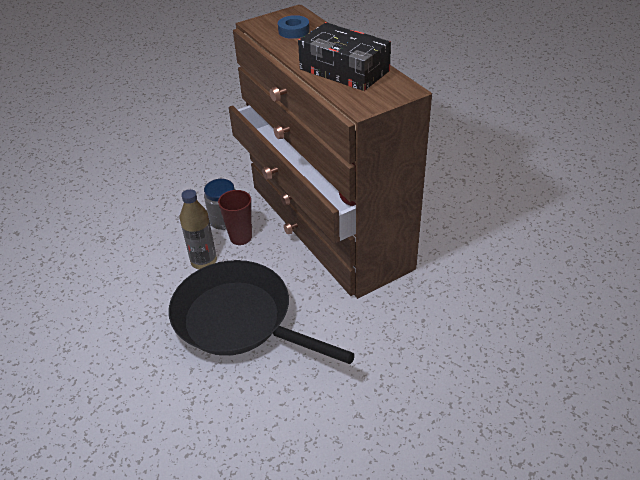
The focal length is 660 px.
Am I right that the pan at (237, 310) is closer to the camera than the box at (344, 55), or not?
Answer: no
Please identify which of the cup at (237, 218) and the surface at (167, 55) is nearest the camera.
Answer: the cup at (237, 218)
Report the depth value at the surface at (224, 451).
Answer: roughly 1.12 m
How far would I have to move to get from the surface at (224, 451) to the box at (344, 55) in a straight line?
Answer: roughly 0.71 m
